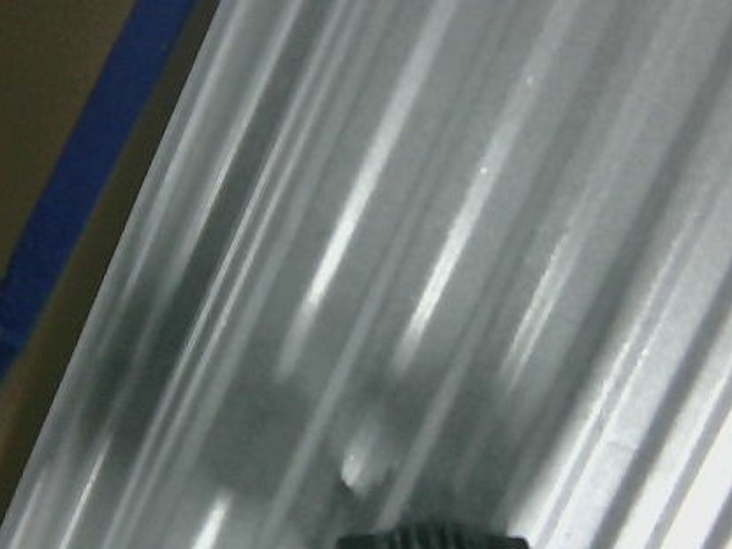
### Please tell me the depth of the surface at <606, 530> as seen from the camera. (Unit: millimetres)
Approx. 156 millimetres

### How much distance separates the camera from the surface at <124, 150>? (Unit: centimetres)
Approx. 15.5 centimetres

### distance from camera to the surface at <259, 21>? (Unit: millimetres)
Approx. 151 millimetres

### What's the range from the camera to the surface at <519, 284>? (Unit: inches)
Approx. 6.0 inches

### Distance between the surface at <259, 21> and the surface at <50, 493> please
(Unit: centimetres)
Approx. 9.7 centimetres

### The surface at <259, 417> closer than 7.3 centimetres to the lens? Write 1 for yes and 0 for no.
0

